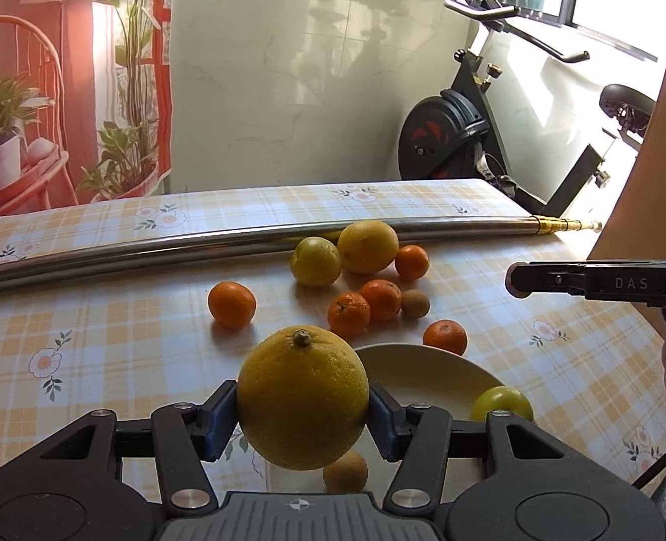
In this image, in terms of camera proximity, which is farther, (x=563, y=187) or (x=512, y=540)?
(x=563, y=187)

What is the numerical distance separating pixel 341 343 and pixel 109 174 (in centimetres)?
94.8

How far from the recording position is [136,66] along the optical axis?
31.19 inches

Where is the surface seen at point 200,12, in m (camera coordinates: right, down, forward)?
(-0.420, -0.893, 0.991)

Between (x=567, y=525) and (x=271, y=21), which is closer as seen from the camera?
(x=567, y=525)

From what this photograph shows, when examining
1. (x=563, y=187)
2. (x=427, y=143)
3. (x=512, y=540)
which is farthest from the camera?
(x=427, y=143)

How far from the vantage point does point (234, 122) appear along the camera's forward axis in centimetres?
129.5

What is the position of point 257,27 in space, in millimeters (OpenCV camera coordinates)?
(-244, -872, 1110)

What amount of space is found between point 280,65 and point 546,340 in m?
1.289

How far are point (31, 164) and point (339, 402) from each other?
75.3 centimetres

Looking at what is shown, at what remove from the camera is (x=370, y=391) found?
127 millimetres

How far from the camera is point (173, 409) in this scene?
9.2 centimetres

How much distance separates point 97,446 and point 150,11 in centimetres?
111.3

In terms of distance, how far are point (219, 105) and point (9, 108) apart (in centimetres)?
87.1

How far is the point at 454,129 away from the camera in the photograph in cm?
120.5

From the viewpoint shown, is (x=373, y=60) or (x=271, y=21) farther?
(x=373, y=60)

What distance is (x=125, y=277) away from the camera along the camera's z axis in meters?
0.315

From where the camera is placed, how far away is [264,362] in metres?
0.119

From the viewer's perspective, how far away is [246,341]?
28.4cm

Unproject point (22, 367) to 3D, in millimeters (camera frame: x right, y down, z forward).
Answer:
(-243, 72, 211)

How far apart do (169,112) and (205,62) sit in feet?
0.824

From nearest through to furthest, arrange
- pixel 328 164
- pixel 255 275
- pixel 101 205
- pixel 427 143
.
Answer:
pixel 255 275
pixel 101 205
pixel 427 143
pixel 328 164

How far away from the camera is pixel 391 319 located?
1.089 feet
